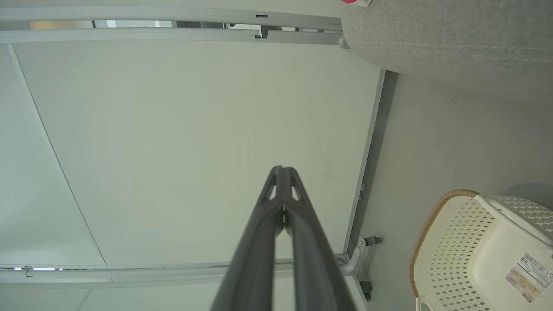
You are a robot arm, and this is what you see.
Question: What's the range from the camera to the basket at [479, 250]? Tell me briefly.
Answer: Approximately 43.6 cm.

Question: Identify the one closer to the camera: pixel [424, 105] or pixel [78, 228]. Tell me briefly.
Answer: Pixel [424, 105], it seems.

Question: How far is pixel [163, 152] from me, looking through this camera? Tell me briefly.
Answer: It's about 77.4 cm away.

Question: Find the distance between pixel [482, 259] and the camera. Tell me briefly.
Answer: Roughly 43.4 cm from the viewpoint.

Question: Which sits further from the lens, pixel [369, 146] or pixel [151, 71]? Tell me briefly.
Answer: Pixel [369, 146] is further away.

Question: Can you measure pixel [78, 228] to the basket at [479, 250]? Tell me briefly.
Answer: Best guess: 137.1 cm.

